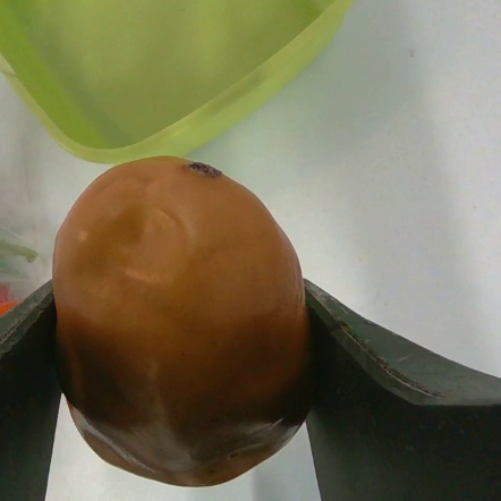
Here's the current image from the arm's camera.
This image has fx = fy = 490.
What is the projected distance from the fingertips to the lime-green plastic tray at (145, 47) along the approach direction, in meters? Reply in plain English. 0.328 metres in the pointing direction.
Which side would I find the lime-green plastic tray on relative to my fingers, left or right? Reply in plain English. From what I can see, left.
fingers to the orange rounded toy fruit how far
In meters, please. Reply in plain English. Something like 0.055 metres.
